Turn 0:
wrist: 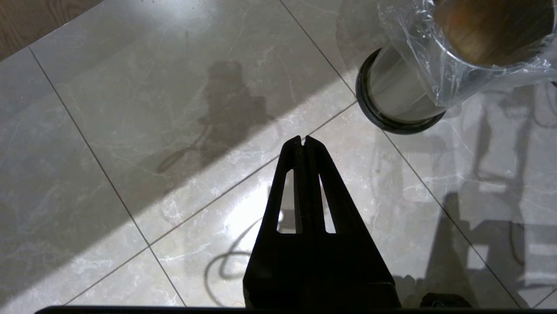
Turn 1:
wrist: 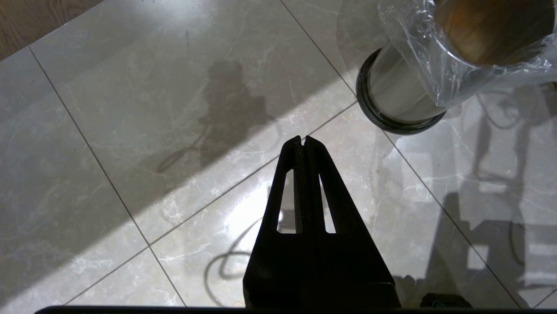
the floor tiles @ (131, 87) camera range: 0.70 metres.
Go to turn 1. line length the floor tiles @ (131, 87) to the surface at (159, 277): 0.46 metres.
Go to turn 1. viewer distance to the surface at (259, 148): 0.68 metres.
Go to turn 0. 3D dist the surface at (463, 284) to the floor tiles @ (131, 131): 0.84 metres.
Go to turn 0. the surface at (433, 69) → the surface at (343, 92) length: 0.32 metres.
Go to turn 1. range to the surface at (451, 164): 0.67 metres.
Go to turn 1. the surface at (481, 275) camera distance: 0.63 metres.
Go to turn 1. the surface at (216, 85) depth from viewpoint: 0.70 metres.
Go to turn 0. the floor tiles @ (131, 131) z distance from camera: 0.68 metres.
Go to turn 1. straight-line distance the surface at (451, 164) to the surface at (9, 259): 1.04 metres.
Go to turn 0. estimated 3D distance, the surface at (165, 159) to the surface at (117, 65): 0.28 metres.
